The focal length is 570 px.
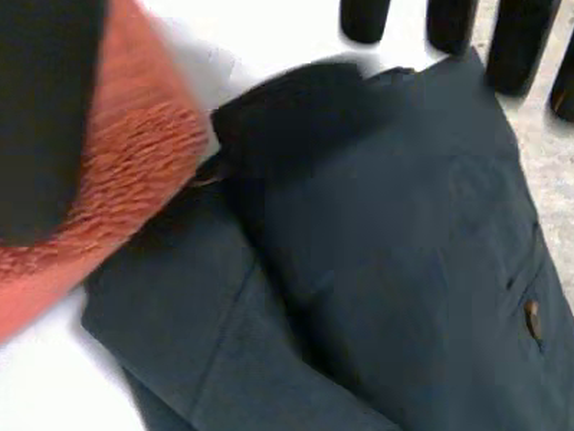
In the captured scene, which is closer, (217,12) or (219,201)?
(219,201)

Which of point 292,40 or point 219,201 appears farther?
point 292,40

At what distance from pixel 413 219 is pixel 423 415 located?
52 millimetres

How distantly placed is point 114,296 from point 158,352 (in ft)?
0.055

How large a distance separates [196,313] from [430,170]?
86mm

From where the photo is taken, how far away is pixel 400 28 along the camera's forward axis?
0.400m

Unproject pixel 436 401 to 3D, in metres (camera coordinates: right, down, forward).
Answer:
(0.038, 0.048, 0.141)

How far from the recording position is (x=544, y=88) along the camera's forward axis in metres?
0.503

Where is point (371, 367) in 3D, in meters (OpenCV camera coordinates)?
(0.021, 0.037, 0.137)

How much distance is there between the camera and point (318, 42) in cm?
29.1

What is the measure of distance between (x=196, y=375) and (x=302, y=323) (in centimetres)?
2.8

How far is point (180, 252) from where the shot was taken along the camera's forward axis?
138mm

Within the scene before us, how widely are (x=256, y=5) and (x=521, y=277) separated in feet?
0.543

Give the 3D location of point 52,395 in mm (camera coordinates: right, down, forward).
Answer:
(-54, 42, 138)

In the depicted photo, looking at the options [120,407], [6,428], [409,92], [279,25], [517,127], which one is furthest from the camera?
[517,127]

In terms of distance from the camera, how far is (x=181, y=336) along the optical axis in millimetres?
136

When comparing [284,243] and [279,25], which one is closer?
[284,243]

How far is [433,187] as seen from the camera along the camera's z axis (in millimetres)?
173

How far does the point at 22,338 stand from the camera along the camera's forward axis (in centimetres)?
13.6

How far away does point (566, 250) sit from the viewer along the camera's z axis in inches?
21.28

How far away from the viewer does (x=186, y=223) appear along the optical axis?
0.458 feet

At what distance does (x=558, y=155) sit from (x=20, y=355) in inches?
19.85

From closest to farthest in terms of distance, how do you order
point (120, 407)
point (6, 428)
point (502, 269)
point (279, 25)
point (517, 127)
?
point (6, 428) → point (120, 407) → point (502, 269) → point (279, 25) → point (517, 127)
